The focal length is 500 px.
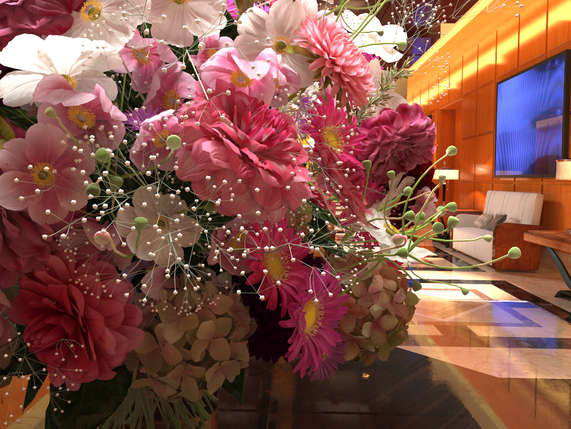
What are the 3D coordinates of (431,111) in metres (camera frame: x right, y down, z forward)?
(3.39, -2.39, 11.64)

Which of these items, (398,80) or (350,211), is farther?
(398,80)

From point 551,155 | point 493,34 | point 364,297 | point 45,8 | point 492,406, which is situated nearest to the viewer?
point 45,8

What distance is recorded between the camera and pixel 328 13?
1.58 ft

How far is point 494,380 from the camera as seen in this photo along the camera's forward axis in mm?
826

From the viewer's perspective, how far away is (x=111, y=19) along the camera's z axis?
350mm

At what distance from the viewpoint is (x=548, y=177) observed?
6095 mm

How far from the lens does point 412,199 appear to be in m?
0.51

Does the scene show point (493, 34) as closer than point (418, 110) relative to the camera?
No

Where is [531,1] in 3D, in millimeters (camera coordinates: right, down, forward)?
(3311, -2855, 6663)

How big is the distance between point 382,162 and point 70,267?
12.8 inches

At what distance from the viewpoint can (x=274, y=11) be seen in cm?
43

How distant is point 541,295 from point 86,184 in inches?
206

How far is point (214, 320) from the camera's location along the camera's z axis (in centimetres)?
41

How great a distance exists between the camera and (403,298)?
52cm

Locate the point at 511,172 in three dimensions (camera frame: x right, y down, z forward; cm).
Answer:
(320, -60, 711)

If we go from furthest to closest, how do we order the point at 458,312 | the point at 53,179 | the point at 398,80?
the point at 398,80 > the point at 458,312 > the point at 53,179

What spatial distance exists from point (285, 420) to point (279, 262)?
33 centimetres

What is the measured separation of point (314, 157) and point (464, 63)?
9.82 meters

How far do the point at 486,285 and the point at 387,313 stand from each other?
16.9ft

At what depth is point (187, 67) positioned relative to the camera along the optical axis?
0.44 meters

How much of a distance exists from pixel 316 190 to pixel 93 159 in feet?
1.64

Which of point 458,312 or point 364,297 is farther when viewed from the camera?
point 458,312
